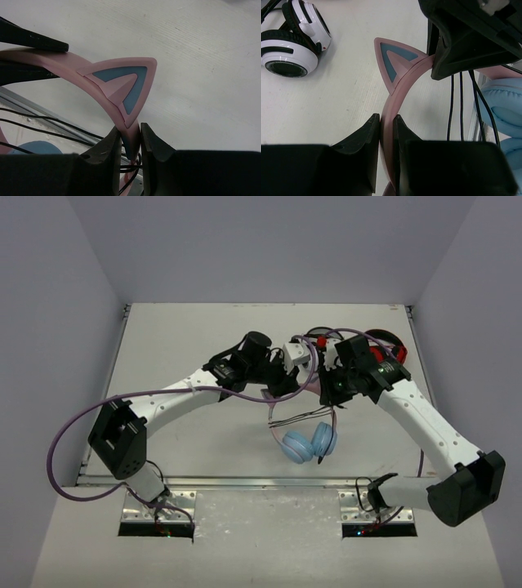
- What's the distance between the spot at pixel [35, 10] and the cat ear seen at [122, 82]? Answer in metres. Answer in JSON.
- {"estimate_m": 0.318}
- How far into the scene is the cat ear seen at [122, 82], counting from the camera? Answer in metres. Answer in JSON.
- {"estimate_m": 0.102}
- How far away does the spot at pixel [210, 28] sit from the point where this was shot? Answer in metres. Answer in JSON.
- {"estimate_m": 0.270}
